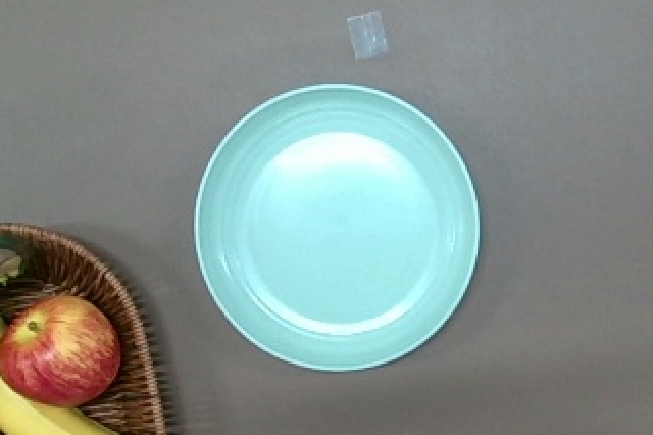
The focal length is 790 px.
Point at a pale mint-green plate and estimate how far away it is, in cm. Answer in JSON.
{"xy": [335, 217], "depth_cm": 56.5}
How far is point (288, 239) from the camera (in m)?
0.567
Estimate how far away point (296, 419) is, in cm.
58.4
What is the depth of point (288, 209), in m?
0.565
